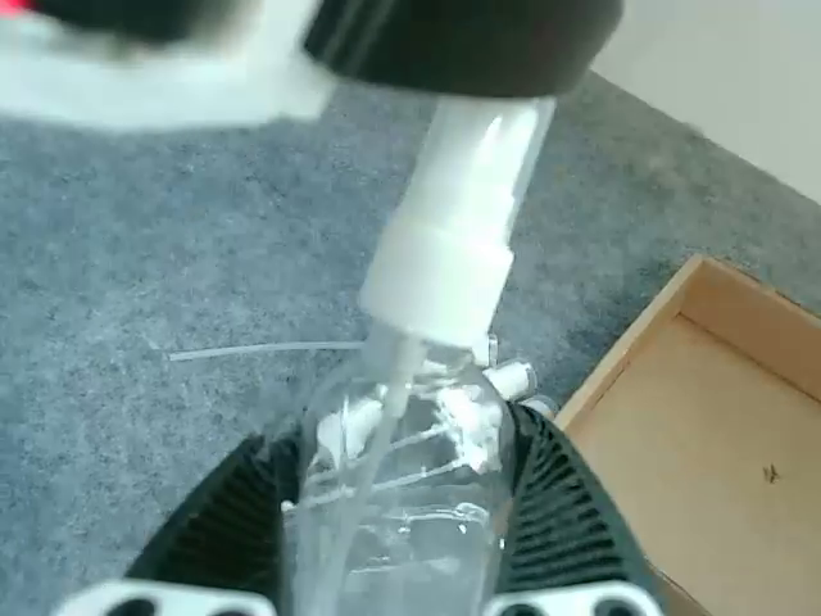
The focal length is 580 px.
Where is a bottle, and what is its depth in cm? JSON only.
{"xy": [420, 552], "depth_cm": 11.2}
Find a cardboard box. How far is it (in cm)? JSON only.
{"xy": [694, 420], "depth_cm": 26.9}
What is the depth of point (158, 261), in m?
0.30
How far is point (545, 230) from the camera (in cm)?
34.4
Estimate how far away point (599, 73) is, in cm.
47.4
